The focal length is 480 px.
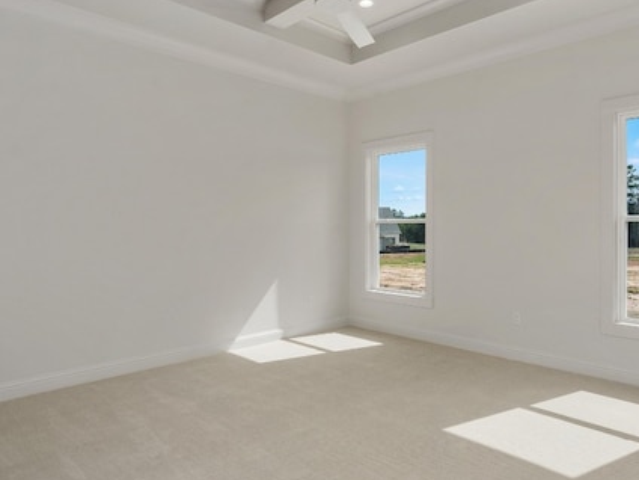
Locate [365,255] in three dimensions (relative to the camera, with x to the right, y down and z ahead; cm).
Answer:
(56, 18, 576)

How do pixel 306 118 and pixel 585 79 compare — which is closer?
pixel 585 79

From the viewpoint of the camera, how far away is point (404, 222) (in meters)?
5.50

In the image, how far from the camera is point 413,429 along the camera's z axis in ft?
9.66

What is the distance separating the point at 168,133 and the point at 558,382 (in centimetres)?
386

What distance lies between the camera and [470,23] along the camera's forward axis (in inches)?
150

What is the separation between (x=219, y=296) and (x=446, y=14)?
10.8 feet

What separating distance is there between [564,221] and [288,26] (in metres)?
2.91

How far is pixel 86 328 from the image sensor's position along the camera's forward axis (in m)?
3.91

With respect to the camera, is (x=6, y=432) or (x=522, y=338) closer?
(x=6, y=432)

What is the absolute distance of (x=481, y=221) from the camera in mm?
4607

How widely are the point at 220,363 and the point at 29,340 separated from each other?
1499 millimetres

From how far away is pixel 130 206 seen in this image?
162 inches

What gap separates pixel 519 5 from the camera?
137 inches

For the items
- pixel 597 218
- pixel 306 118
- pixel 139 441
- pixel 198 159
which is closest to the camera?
pixel 139 441

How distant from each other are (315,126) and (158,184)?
2.06m

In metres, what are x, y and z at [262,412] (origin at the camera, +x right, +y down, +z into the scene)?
(-0.37, 1.13, 3.25)

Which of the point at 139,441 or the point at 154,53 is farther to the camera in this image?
the point at 154,53

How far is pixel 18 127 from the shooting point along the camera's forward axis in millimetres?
3541

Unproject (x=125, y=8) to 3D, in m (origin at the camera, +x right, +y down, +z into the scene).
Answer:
(-1.46, -1.75, 3.63)

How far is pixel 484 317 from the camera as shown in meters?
4.60

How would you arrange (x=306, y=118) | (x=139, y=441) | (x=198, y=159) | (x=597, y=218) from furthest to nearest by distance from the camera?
(x=306, y=118)
(x=198, y=159)
(x=597, y=218)
(x=139, y=441)

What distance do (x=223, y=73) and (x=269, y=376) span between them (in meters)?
2.88
